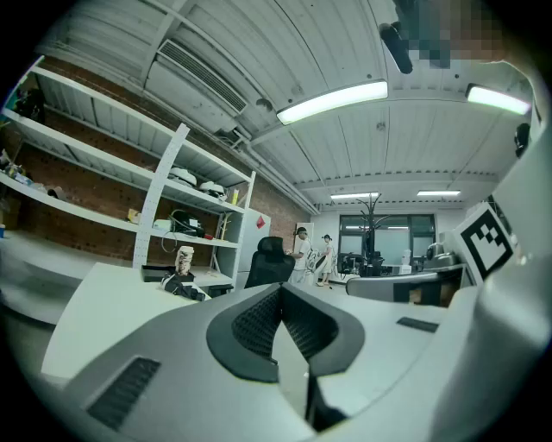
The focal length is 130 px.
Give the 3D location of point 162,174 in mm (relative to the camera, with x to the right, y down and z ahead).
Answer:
(-950, -369, 833)

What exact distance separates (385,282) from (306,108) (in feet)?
5.399

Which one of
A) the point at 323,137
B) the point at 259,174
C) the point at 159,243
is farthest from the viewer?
the point at 259,174

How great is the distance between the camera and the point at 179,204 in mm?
1463

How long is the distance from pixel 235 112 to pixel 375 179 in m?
3.011

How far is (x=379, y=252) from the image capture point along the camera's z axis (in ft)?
11.420

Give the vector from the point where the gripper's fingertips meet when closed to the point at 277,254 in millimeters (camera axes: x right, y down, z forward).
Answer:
(-17, 275, 1100)

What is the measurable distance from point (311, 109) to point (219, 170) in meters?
1.289

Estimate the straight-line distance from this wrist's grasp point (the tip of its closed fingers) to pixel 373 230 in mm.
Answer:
1437

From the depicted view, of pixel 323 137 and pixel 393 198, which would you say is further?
pixel 393 198

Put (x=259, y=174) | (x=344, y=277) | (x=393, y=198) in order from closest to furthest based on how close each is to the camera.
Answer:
1. (x=259, y=174)
2. (x=393, y=198)
3. (x=344, y=277)

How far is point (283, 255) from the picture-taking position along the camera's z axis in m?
1.176

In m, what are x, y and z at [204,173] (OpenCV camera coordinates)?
(-1.005, -0.627, 1.597)

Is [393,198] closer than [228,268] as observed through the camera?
No

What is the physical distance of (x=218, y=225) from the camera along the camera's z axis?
189.7 centimetres

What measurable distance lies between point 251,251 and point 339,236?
390.3 centimetres

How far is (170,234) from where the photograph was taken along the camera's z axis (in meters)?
0.899

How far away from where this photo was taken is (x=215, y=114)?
1.335 meters

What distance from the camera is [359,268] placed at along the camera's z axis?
3.920 m

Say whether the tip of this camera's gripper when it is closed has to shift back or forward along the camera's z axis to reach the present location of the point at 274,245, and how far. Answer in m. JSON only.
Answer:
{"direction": "forward", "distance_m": 1.120}

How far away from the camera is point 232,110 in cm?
135.9

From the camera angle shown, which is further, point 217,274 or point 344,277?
point 344,277

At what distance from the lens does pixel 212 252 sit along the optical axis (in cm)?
180.1

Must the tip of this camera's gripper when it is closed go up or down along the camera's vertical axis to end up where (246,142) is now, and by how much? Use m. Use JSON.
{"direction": "up", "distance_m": 1.278}

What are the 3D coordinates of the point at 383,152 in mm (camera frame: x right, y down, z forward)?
(1948, -1249, 1871)

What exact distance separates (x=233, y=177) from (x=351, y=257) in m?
4.588

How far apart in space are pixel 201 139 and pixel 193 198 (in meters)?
1.069
